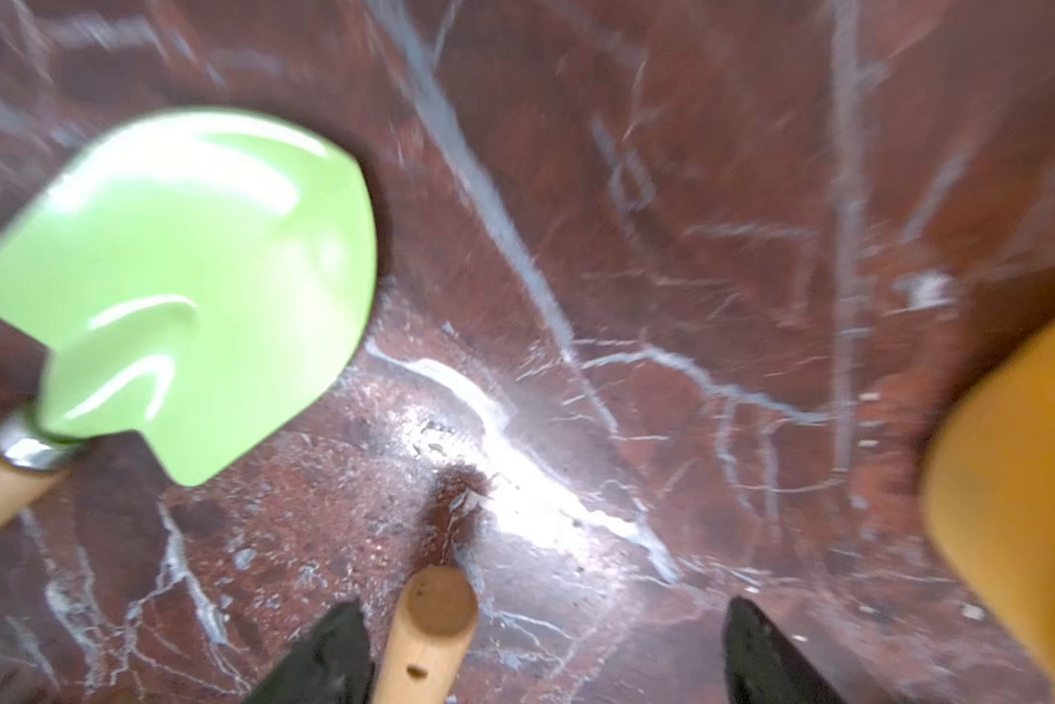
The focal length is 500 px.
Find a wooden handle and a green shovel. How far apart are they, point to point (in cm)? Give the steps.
Wooden handle: pixel (434, 620), depth ≈ 13.2 cm
Green shovel: pixel (187, 263), depth ≈ 13.0 cm
Gap across the image ≈ 10.9 cm
Depth gap = 13.2 - 13.0 = 0.2 cm
Total distance = √(gap across the image² + depth gap²) = √(10.9² + 0.2²) = 10.9 cm
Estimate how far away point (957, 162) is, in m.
0.133
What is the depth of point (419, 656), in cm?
13.1
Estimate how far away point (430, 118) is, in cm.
12.5
